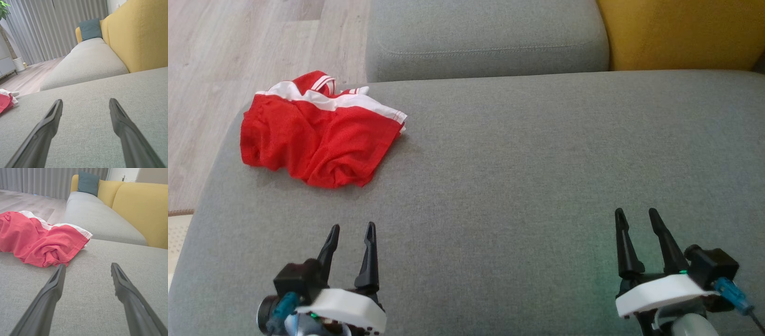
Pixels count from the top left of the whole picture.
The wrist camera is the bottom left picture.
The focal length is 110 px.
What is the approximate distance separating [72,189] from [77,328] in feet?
9.570

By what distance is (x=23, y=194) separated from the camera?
10.433 ft

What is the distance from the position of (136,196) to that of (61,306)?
1.135m

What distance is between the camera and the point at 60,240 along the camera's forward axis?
292 mm

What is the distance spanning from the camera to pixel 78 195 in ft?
6.255

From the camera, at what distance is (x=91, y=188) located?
2.548 meters

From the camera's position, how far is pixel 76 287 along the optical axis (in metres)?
0.243

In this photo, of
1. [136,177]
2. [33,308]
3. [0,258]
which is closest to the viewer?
[33,308]

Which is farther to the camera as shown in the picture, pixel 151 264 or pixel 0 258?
pixel 151 264

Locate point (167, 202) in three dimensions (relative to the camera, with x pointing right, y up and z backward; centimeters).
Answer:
(50.1, 30.0, -66.4)

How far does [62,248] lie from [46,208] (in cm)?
224.5

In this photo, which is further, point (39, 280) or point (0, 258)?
point (0, 258)

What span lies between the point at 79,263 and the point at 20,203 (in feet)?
8.376

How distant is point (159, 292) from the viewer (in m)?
0.263

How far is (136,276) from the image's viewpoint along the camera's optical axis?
0.985 feet

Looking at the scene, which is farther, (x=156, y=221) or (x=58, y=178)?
(x=58, y=178)

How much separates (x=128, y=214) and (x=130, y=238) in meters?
0.522

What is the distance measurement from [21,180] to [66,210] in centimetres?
316.2

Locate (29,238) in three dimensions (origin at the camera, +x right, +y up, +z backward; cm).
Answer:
(-13.9, 3.5, -29.9)

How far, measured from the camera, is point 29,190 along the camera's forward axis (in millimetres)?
3399

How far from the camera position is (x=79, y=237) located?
0.340m

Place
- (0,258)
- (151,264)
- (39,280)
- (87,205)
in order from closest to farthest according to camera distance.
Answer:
(39,280), (0,258), (151,264), (87,205)

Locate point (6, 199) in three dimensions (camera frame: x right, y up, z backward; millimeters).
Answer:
(-1588, 1086, -2381)
